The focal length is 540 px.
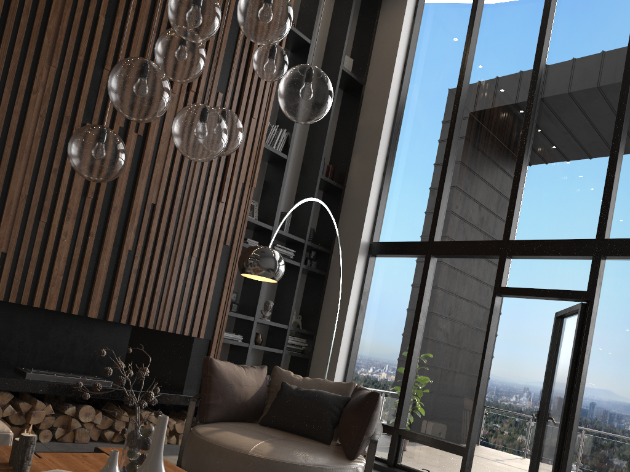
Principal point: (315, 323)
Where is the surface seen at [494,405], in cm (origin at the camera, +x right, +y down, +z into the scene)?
(757, 344, 2266)

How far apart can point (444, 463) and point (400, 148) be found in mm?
3723

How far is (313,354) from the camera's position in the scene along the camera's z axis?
656cm

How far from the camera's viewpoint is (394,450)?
18.7 feet

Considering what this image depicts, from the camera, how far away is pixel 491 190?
558 centimetres

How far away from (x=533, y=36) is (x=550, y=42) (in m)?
0.22

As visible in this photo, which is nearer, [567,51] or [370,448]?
[370,448]

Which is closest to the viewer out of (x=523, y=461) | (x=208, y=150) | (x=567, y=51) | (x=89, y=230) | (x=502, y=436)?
(x=208, y=150)

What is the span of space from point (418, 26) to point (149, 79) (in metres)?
5.72

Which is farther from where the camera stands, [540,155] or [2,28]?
[540,155]

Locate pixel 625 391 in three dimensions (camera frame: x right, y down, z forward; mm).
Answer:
(2540, 559, 4407)

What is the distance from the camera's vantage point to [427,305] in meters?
5.87

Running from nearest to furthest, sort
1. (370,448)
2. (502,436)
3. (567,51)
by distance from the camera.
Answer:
(370,448) → (567,51) → (502,436)

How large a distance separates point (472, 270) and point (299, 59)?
3108 millimetres

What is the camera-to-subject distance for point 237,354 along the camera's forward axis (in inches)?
235

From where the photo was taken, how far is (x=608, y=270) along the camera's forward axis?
4662mm

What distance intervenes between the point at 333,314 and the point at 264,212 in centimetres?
143

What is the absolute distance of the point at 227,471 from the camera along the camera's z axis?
3415mm

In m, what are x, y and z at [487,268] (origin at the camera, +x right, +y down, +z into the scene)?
(1.75, -0.56, 5.46)

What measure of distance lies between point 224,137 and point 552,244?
368cm

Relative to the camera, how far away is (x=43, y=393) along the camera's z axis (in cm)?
410

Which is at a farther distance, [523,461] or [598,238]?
[523,461]

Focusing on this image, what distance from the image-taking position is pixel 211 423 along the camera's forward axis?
4.10 meters
